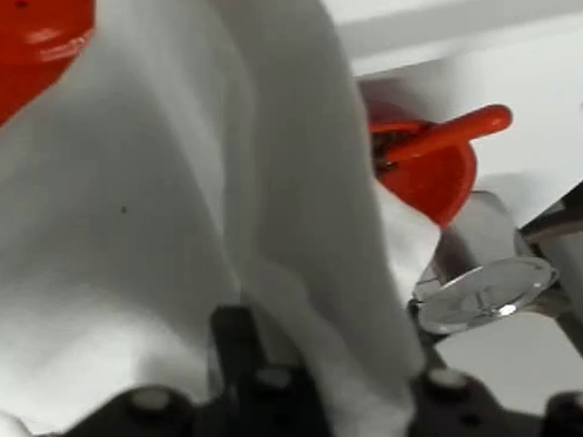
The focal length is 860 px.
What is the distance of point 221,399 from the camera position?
133 mm

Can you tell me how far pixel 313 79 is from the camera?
156 mm

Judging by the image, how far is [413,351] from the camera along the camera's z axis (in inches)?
5.42

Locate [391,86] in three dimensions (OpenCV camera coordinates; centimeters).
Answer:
(5.7, -7.7, 52.2)

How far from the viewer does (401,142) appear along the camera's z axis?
490 millimetres

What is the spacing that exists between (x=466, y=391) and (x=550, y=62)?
0.457m

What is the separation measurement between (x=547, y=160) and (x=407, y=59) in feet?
0.726

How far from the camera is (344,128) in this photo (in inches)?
5.98

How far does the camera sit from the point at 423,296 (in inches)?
25.03

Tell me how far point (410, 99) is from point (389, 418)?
0.421 m

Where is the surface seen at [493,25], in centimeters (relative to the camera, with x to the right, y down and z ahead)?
(10.2, -10.0, 47.6)

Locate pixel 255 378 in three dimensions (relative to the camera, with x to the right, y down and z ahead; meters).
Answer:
(-0.005, 0.024, 0.130)

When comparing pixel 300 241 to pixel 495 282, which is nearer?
pixel 300 241

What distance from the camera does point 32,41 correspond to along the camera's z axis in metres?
0.395

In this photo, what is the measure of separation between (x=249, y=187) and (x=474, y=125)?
1.006 ft

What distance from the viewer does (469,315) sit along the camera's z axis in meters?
0.663

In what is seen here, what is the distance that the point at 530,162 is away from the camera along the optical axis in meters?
0.648

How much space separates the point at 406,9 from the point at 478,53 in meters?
0.074

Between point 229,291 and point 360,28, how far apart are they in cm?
31.9
